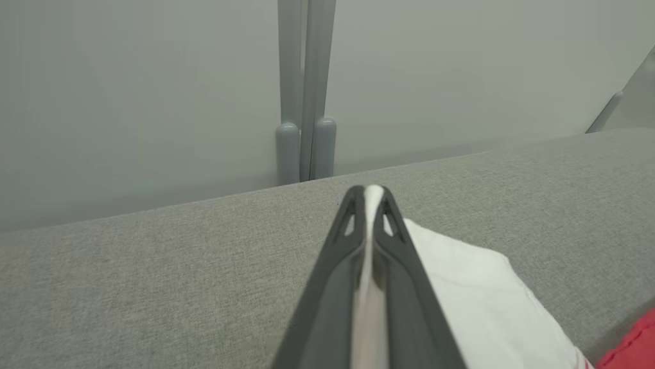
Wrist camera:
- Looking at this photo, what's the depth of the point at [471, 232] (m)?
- about 0.234 m
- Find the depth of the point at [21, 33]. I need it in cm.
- about 34.8 cm
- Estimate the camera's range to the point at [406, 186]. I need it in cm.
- about 27.9 cm
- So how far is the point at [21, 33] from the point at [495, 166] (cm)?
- about 53.0 cm
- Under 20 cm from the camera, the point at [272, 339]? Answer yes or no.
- yes
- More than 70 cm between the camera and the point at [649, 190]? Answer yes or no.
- no
